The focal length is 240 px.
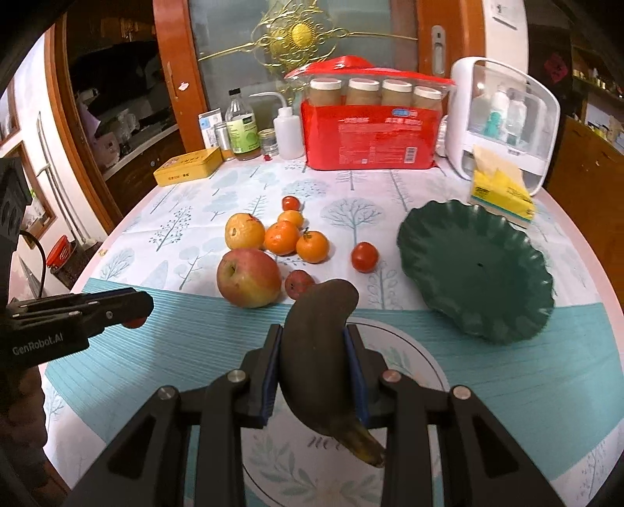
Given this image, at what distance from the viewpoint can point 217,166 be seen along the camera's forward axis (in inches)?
21.79

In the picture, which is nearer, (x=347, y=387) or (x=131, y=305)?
(x=347, y=387)

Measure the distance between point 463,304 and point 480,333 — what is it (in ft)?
0.168

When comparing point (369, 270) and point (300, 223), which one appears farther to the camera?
point (300, 223)

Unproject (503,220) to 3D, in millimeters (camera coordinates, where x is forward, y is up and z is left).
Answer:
(288, 77, -307)

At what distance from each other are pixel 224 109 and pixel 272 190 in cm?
38.6

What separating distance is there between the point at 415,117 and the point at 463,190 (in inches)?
6.91

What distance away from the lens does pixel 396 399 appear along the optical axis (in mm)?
66

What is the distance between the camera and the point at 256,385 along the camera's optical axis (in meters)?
0.074

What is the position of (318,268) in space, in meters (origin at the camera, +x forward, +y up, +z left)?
(0.290, 0.000, -0.007)

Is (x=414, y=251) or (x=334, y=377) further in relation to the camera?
(x=414, y=251)

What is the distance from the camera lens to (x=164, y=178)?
1.719ft

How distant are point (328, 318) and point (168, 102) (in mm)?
2373

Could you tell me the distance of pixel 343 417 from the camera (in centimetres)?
8.6

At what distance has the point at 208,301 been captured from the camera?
26.8cm

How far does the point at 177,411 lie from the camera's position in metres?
0.057

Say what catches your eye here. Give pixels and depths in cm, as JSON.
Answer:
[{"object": "empty green scalloped plate", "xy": [503, 308], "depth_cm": 21.2}, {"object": "blackened banana", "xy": [318, 351], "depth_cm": 9.8}, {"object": "apple", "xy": [249, 278], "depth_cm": 21.9}]

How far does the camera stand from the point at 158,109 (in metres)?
1.459
